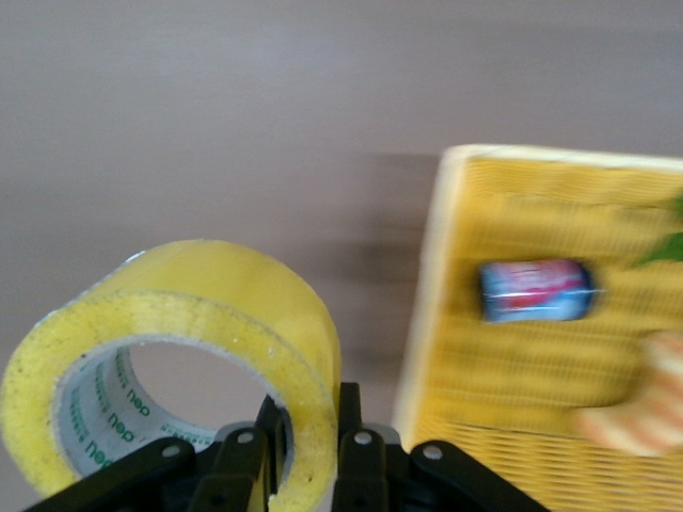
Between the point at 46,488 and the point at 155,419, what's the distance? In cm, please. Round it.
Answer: 5
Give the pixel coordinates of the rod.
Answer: no rod in this image
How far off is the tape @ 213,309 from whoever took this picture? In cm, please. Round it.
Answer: 11
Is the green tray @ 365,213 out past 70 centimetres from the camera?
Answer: green tray not found
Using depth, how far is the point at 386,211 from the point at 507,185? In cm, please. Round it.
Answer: 9
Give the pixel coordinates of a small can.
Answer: 535,289
